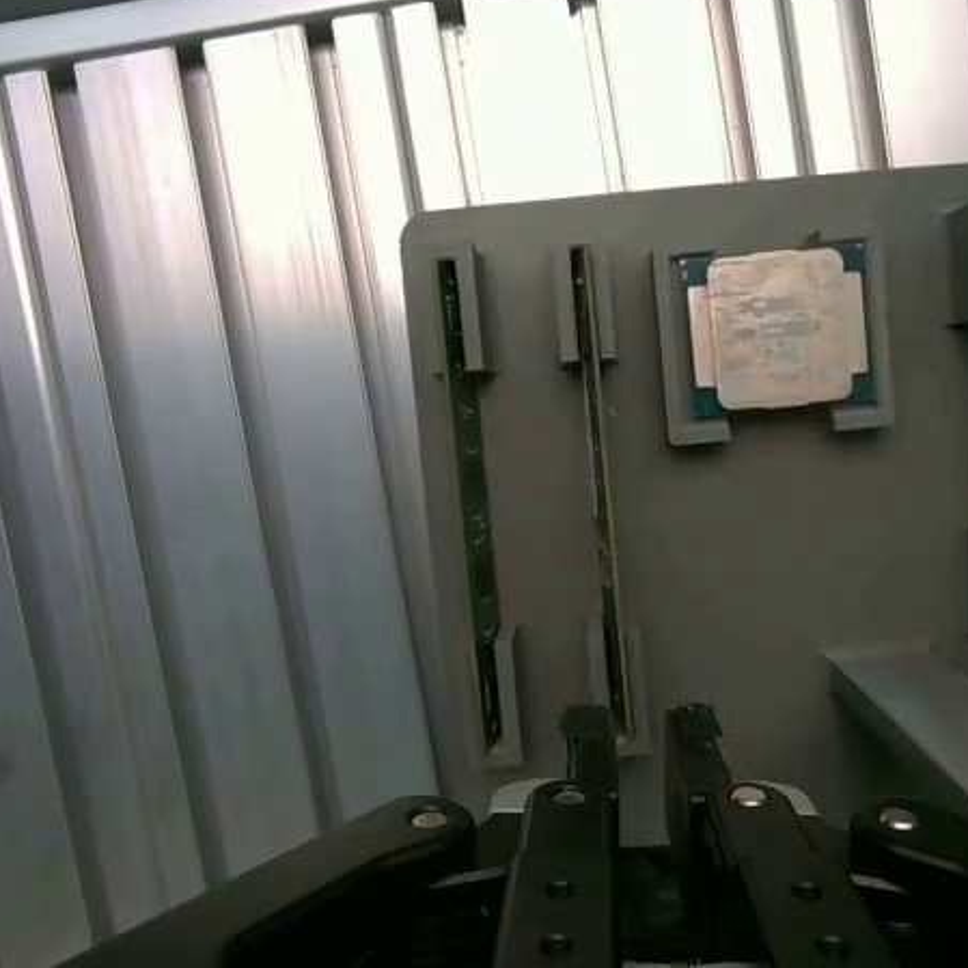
If the centre marker had to be moved to sit on the square silver CPU, should the marker go right or left?
right
Is a left pan the correct fix for the square silver CPU being off-centre?
no
